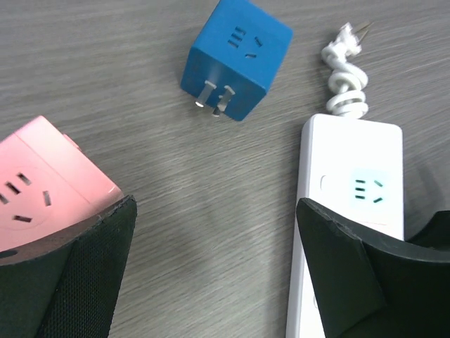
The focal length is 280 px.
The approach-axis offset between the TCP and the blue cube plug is 99 mm.
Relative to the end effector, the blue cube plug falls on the right.
